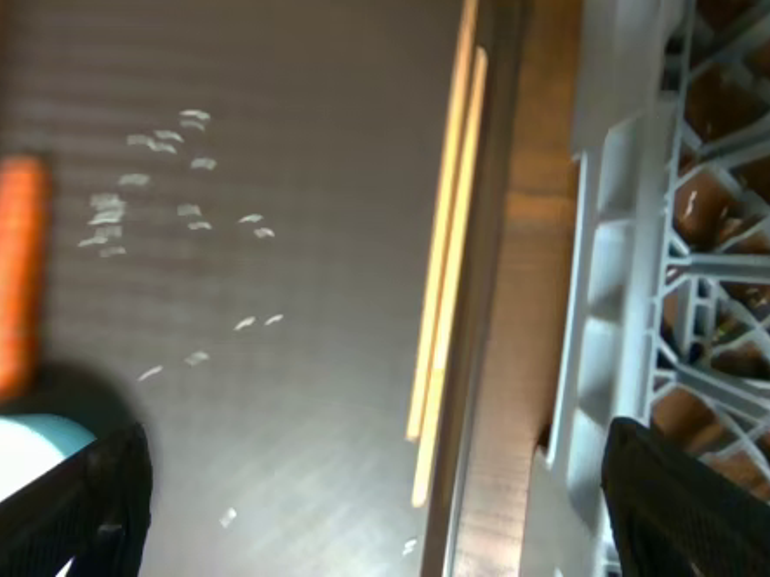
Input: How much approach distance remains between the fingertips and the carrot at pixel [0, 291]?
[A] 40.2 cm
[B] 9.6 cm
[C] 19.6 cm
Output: C
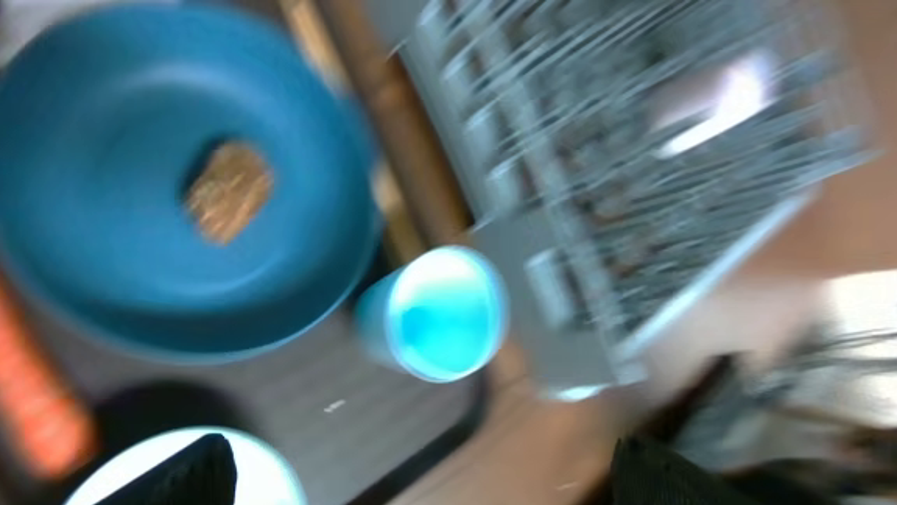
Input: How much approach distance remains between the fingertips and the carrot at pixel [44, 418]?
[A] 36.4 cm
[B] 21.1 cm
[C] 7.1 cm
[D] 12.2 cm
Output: D
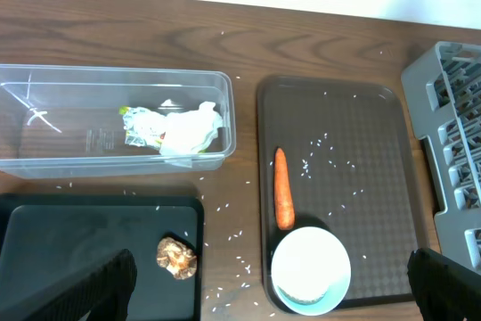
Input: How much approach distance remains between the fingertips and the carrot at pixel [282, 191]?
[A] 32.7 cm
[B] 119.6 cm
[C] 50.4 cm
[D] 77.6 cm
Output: A
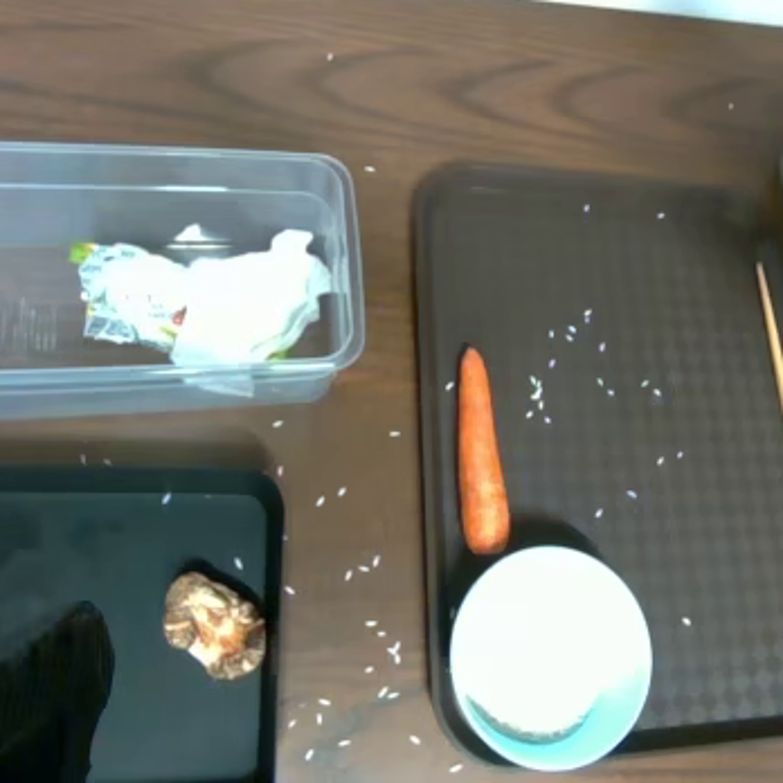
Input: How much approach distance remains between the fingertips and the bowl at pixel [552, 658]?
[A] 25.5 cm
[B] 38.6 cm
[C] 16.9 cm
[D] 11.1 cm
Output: A
